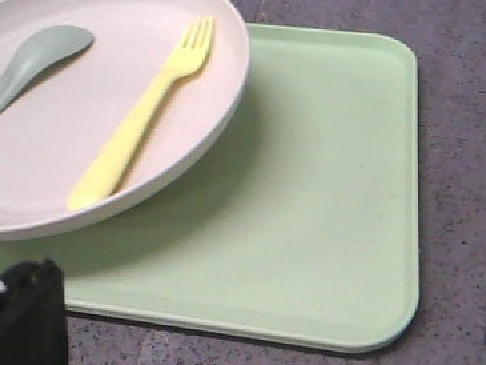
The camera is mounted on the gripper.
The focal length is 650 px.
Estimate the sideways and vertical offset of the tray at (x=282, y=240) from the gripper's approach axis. right: 0.8 cm; down: 11.0 cm
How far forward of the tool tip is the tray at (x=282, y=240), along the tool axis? 20.9 cm
